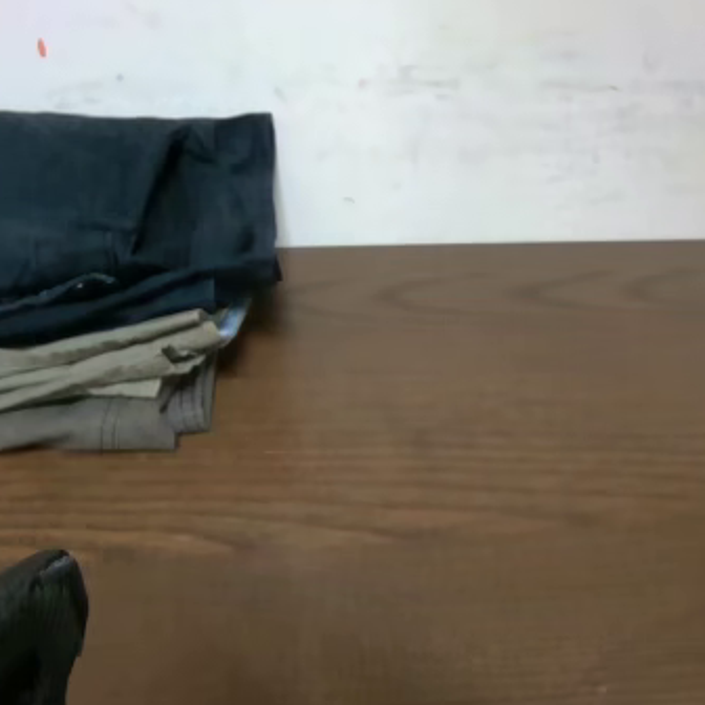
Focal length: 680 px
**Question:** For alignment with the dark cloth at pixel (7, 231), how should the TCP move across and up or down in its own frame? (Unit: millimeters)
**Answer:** left 245 millimeters, then down 49 millimeters

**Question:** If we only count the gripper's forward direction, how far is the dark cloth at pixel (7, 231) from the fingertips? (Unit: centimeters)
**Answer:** 33 centimeters

